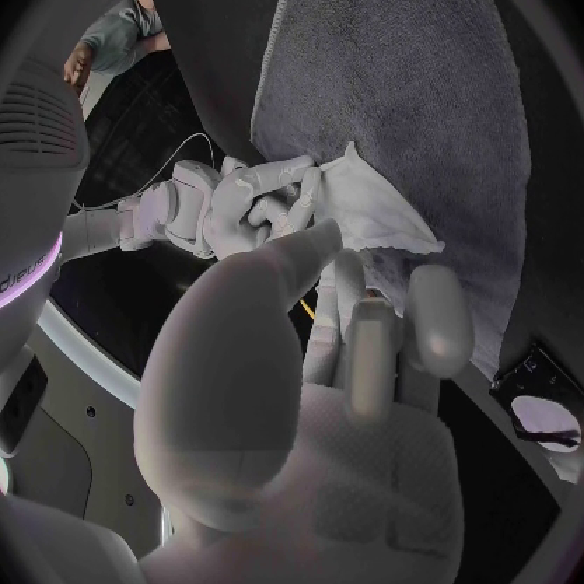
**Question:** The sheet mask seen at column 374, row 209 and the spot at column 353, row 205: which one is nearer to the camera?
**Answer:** the sheet mask seen at column 374, row 209

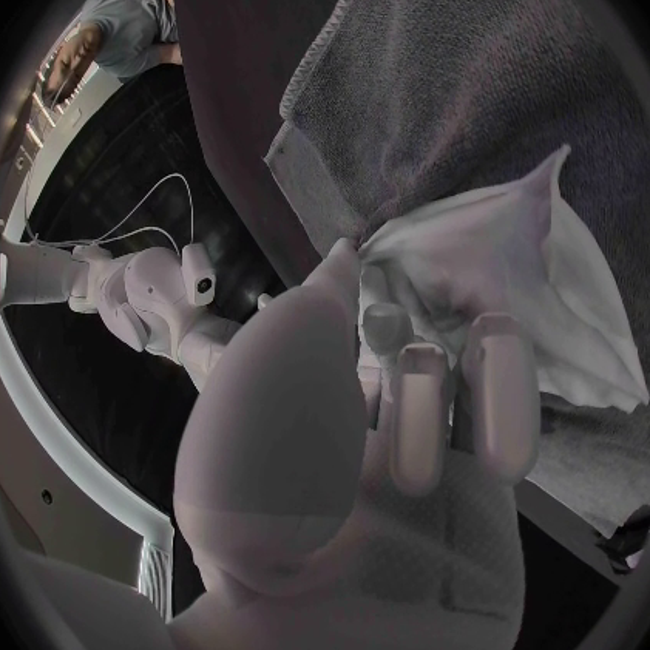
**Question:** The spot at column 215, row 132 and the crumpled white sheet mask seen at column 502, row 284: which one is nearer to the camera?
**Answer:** the crumpled white sheet mask seen at column 502, row 284

